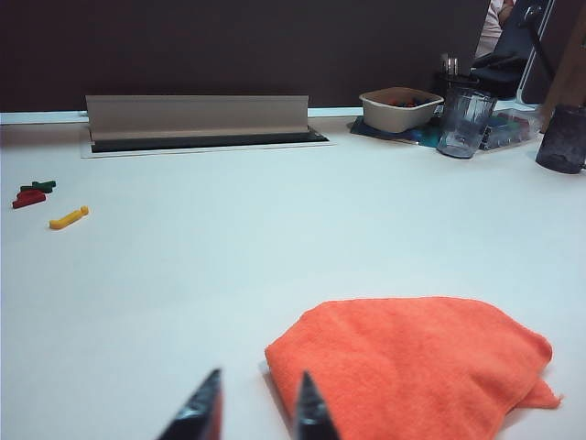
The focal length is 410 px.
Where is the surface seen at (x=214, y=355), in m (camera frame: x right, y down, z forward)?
(-0.061, 0.094, 0.293)

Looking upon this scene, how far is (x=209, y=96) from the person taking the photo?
68.3 centimetres

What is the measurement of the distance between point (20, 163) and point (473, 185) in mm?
611

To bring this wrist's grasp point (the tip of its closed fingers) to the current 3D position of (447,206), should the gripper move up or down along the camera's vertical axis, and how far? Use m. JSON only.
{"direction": "up", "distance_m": 0.057}

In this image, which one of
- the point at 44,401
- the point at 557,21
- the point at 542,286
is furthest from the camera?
the point at 557,21

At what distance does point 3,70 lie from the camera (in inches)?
23.05

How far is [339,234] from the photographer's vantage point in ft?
1.480

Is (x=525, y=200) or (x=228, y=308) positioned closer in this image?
(x=228, y=308)

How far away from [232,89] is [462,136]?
0.399 m

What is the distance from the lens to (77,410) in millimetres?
247

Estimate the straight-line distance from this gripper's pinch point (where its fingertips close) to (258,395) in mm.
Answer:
189

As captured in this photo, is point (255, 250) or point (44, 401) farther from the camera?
point (255, 250)

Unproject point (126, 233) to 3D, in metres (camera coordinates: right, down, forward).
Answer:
(-0.172, 0.012, 0.412)

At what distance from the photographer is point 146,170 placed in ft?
1.774

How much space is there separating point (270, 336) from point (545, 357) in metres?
0.204

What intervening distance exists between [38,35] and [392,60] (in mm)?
606

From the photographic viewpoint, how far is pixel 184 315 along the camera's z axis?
32.3cm

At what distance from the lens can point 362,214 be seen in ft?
1.631

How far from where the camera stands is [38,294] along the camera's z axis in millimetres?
327

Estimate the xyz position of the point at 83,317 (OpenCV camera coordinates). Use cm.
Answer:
(-16.2, 7.2, 31.1)

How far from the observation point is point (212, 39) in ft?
2.210

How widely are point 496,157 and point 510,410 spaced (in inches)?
21.88

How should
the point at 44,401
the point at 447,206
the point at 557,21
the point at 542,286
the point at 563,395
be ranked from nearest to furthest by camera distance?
1. the point at 44,401
2. the point at 563,395
3. the point at 542,286
4. the point at 447,206
5. the point at 557,21

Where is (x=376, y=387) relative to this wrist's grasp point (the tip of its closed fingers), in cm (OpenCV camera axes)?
(5.7, 6.8, 17.0)

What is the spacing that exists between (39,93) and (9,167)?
16.3 cm

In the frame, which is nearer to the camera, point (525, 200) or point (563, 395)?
point (563, 395)

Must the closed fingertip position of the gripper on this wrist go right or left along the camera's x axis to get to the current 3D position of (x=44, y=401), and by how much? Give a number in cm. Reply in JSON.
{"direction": "left", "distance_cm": 14.5}
